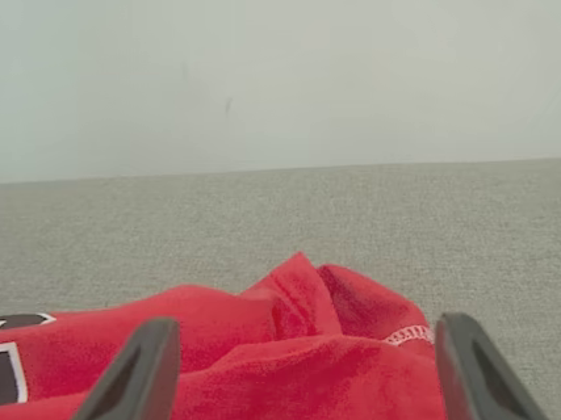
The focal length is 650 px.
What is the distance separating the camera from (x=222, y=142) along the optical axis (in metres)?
0.629

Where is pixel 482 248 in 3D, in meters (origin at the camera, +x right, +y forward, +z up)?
(0.102, 0.319, -0.019)

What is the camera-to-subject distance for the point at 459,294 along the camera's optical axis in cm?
28.5

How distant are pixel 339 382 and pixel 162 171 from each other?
1.635 ft

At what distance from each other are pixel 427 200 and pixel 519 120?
25.5cm

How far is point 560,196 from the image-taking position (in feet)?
1.230

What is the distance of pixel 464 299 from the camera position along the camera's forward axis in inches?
11.08

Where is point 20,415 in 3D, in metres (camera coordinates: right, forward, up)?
(-0.069, 0.167, -0.054)

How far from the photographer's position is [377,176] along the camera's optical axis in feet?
1.412

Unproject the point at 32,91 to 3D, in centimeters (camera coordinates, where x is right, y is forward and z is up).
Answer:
(-22.8, 63.1, 10.6)

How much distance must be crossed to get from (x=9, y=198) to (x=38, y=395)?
274 mm

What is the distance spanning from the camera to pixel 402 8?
22.18 inches

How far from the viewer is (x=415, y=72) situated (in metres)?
0.583

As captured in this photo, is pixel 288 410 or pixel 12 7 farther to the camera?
pixel 12 7

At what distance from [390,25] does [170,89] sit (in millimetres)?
205

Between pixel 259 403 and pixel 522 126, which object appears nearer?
pixel 259 403

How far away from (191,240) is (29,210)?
0.428 ft

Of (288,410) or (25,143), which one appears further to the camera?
(25,143)

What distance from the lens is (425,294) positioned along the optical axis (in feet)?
0.942

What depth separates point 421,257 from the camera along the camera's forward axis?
316mm

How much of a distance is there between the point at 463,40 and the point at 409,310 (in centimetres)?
39.3
